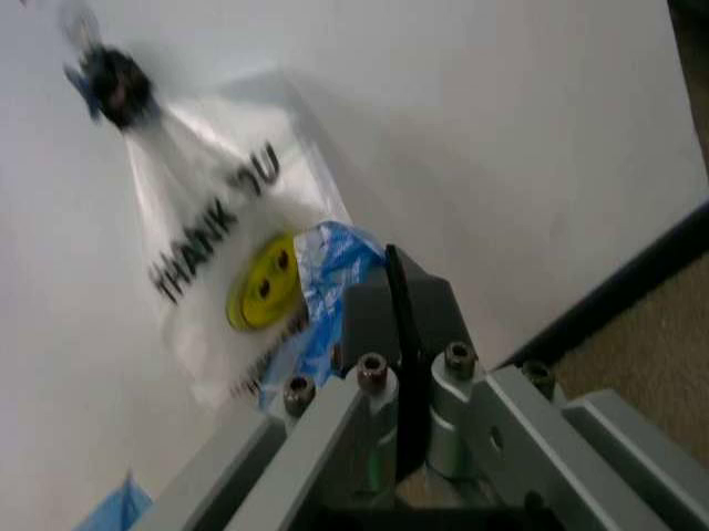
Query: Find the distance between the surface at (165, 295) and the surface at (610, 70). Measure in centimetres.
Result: 54.2
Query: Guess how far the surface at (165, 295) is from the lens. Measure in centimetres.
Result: 42.5
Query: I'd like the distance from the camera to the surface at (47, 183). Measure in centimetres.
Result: 41.3
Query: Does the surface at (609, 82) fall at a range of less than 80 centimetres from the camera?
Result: yep
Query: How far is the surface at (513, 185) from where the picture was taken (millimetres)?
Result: 426
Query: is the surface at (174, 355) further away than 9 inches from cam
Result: yep
